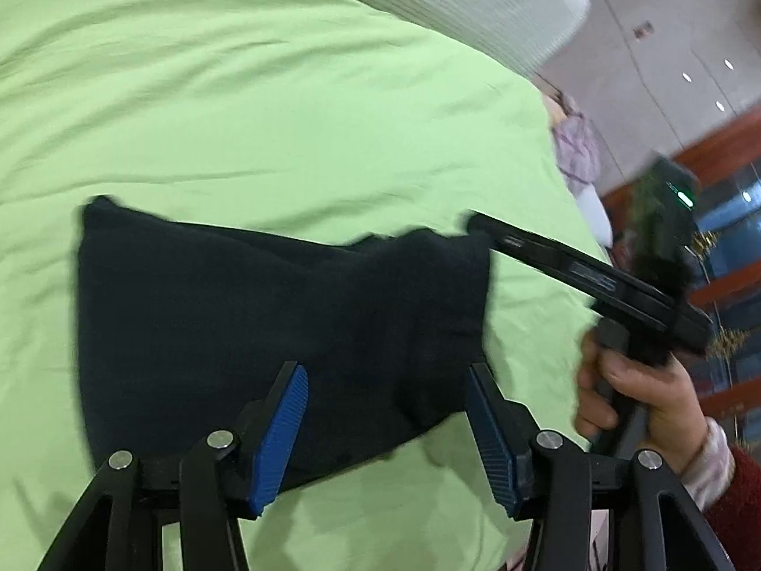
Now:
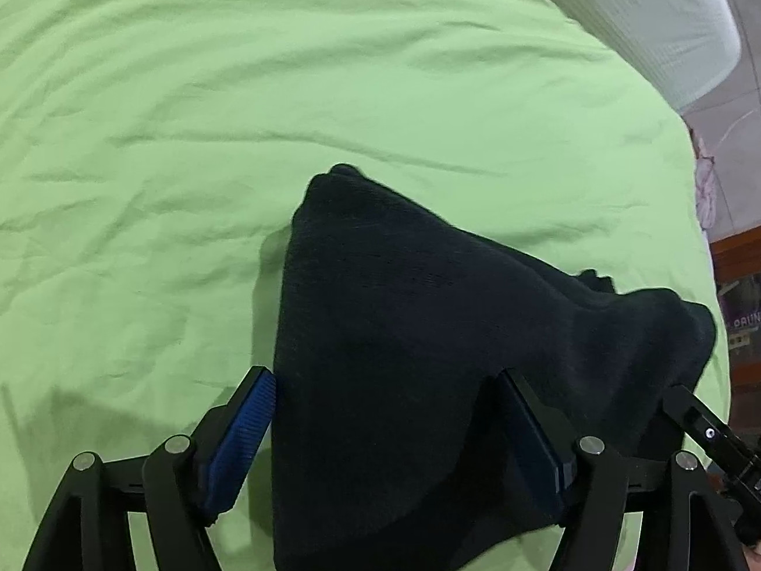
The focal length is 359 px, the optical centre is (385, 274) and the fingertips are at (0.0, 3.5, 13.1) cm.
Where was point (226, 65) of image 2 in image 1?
[45, 138]
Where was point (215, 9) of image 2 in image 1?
[39, 91]
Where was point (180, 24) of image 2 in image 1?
[15, 110]
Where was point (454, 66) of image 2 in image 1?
[235, 86]
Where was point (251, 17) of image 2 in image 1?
[64, 92]
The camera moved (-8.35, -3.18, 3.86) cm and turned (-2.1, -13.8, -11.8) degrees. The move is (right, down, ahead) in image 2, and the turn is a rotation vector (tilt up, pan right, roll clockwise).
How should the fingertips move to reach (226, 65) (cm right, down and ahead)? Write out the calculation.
Match in image 1: (45, 138)
Lens distortion: too large to triangulate
Depth ≈ 15.4 cm
Right of the camera ≈ -8.5 cm
Down from the camera ≈ -11.2 cm
From the fingertips = (right, down, depth) - fingertips = (-8.5, -11.2, 15.4) - (0.0, 3.5, 13.1) = (-8.5, -14.7, 2.3) cm
Between the fingers? no
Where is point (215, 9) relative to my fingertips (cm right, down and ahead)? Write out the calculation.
Match in image 1: (39, 91)
Lens distortion: too large to triangulate
Depth ≈ 14.8 cm
Right of the camera ≈ -9.8 cm
Down from the camera ≈ -15.4 cm
From the fingertips = (right, down, depth) - fingertips = (-9.8, -15.4, 14.8) - (0.0, 3.5, 13.1) = (-9.8, -18.9, 1.7) cm
Between the fingers? no
